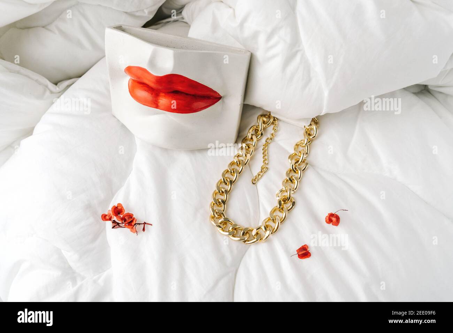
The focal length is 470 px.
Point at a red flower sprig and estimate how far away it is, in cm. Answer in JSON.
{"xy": [122, 219], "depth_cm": 50.6}
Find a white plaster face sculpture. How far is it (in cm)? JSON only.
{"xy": [175, 86], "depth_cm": 51.6}
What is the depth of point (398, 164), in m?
0.55
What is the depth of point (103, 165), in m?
0.54
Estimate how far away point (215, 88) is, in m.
0.53
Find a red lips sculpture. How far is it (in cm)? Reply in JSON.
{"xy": [169, 92], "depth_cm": 52.3}
